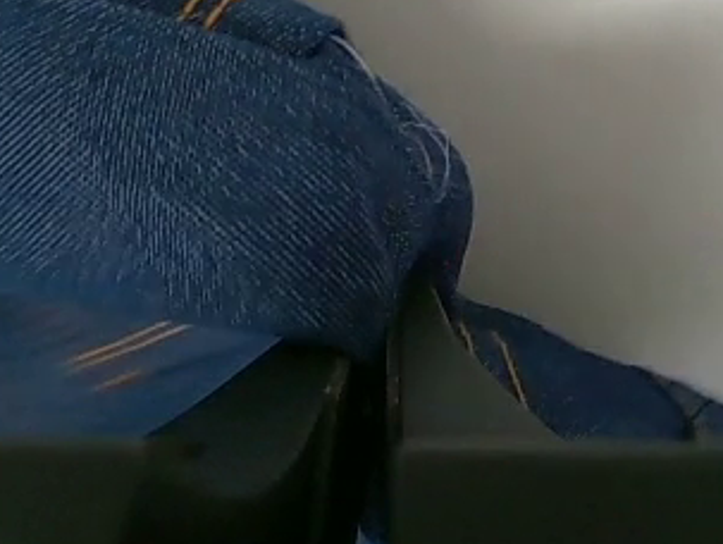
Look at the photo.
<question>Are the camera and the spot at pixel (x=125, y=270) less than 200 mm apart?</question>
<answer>Yep</answer>
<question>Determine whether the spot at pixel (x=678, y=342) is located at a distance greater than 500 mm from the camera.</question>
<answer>Nope</answer>
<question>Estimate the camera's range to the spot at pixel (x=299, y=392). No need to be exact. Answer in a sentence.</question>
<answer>By my estimate, the spot at pixel (x=299, y=392) is 93 mm from the camera.</answer>
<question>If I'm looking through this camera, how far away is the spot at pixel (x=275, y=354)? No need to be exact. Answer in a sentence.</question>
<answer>The image puts the spot at pixel (x=275, y=354) at a depth of 105 mm.</answer>
